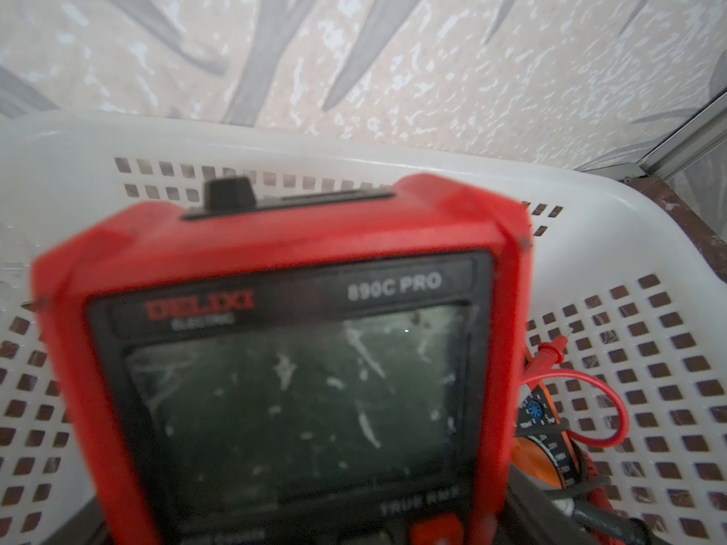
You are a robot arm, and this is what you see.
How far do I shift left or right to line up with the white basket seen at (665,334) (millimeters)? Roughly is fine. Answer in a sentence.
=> I need to move sideways to line up with the white basket seen at (665,334), and the move is 176 mm right.
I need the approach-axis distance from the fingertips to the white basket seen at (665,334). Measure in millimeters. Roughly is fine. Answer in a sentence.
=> Along the tool axis, the white basket seen at (665,334) sits beyond the tool tip by 63 mm.
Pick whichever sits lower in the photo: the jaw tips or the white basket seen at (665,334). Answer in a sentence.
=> The jaw tips are lower in the photo.
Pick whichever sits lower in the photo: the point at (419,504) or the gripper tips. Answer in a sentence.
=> In the photo, the point at (419,504) appears lower than the gripper tips.
